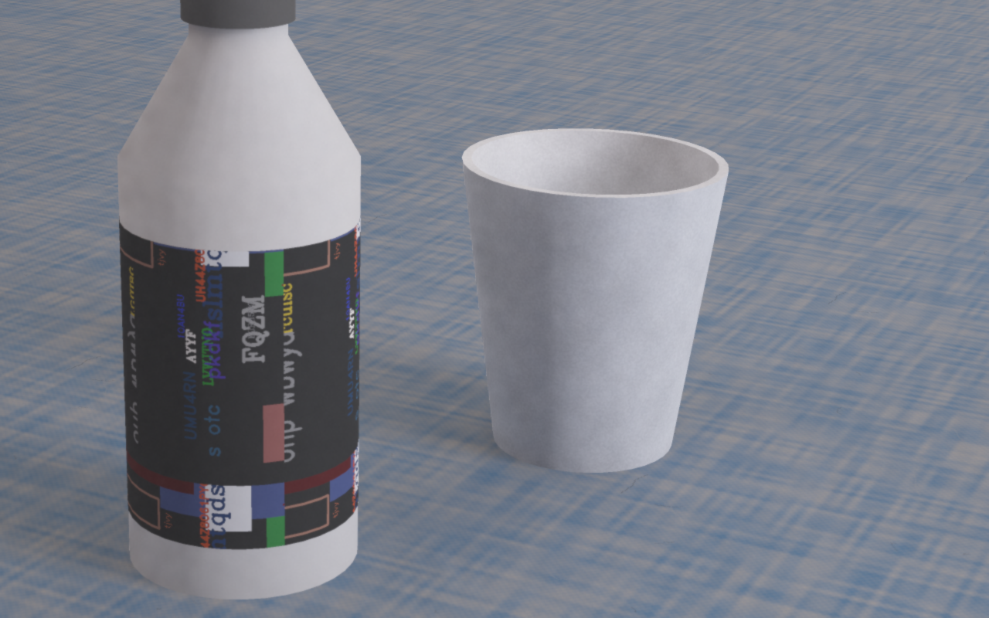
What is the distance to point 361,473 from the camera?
0.646 meters

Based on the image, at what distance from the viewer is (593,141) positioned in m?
0.685

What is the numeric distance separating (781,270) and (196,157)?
1.252 ft

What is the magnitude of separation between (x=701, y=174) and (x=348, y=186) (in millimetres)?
159

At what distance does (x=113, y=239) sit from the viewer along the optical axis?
868 mm

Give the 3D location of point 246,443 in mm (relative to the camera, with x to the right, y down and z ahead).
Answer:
(-66, 36, 548)

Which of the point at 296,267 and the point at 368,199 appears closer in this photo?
the point at 296,267

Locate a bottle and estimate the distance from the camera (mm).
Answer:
[240,315], 536 mm

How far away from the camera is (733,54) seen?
4.145ft

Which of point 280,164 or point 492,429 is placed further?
point 492,429

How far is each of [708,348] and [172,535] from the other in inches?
10.49

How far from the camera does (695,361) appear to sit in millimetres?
750

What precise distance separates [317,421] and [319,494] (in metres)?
0.022

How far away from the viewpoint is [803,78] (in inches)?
47.44

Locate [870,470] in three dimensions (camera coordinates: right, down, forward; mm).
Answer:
(120, 51, 660)

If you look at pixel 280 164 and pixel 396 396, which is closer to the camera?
pixel 280 164

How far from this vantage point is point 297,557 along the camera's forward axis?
56.4 centimetres

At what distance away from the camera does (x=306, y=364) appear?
547mm
